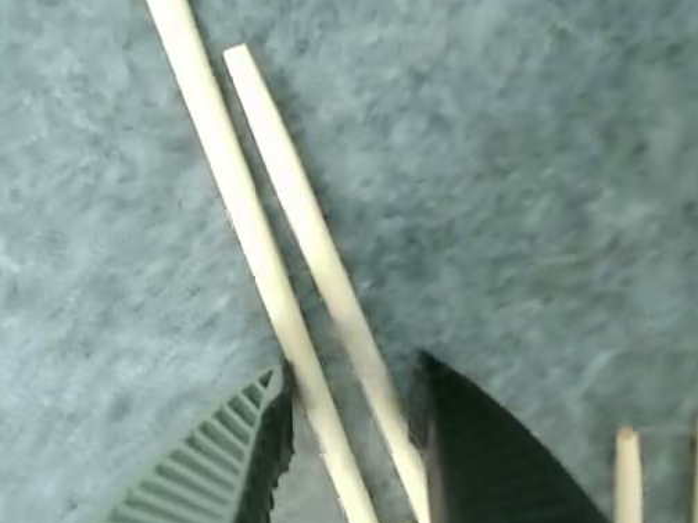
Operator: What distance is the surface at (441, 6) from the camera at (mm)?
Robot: 99 millimeters
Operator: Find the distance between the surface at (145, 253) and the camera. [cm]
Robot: 11.0 centimeters
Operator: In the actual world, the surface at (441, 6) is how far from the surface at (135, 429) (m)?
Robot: 0.095 meters
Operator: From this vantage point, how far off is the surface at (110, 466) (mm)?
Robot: 125 millimeters
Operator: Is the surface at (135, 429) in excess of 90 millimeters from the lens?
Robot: yes
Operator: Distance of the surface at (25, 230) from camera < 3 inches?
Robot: no
